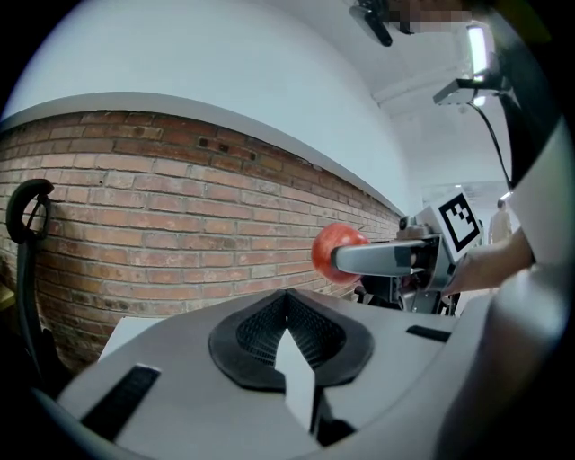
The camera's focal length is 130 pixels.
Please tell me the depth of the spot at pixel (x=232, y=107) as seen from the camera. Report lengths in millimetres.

309mm

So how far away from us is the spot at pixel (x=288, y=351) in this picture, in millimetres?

318mm

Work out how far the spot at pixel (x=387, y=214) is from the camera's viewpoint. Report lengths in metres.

1.50m

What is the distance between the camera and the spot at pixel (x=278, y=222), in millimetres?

586mm

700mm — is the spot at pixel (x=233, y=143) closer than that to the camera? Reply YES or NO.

YES

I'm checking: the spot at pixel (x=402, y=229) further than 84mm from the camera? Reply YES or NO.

YES

